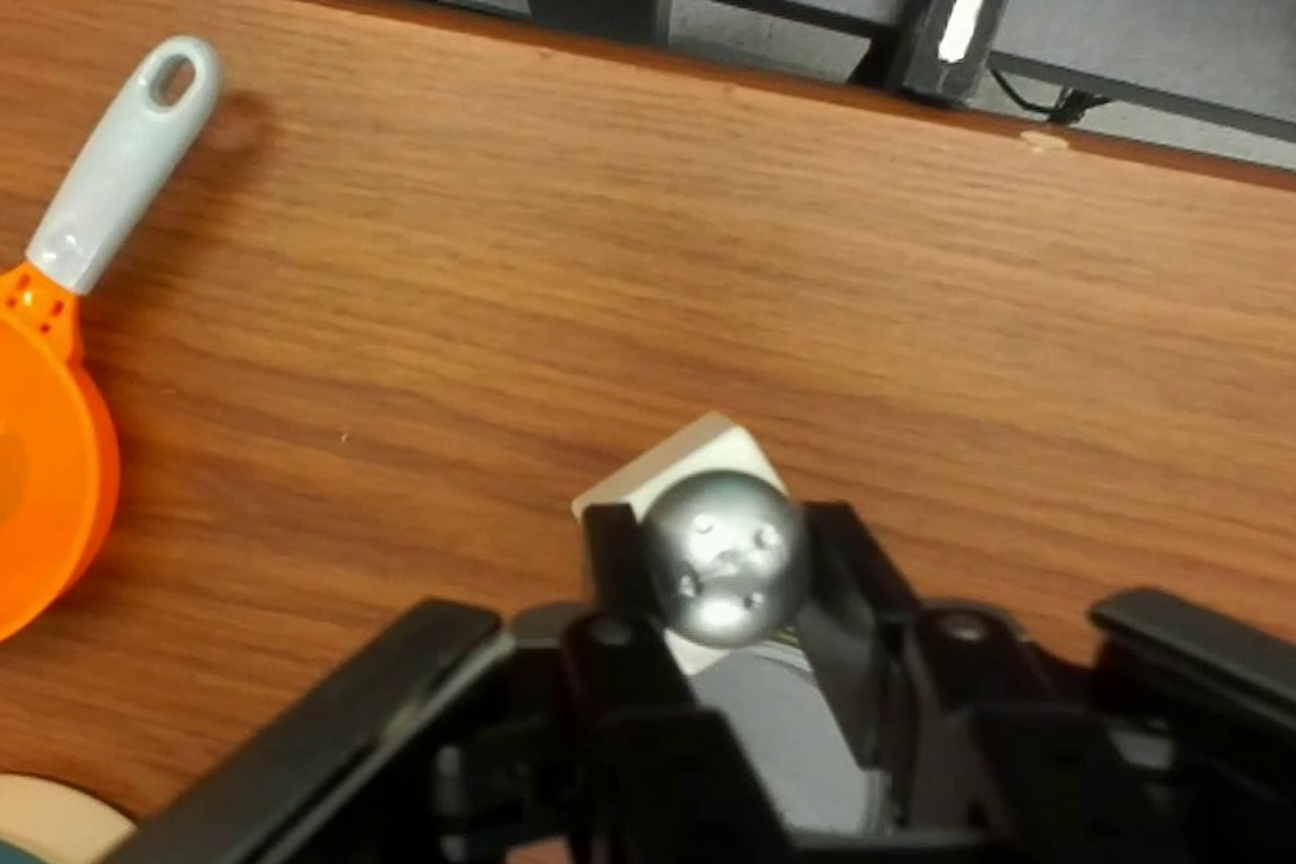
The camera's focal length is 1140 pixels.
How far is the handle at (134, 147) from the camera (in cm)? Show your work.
Actual size ~ 6.5 cm
Endpoints: (47, 275), (206, 42)
Size in pixels = sqrt((206 - 47)**2 + (275 - 42)**2) = 282 px
Depth = focal length * actual size / size in pixels = 1140 * 6.5 / 282 = 26.3 cm
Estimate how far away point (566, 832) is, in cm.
12.4
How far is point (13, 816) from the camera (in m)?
0.273
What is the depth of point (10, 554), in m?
0.294
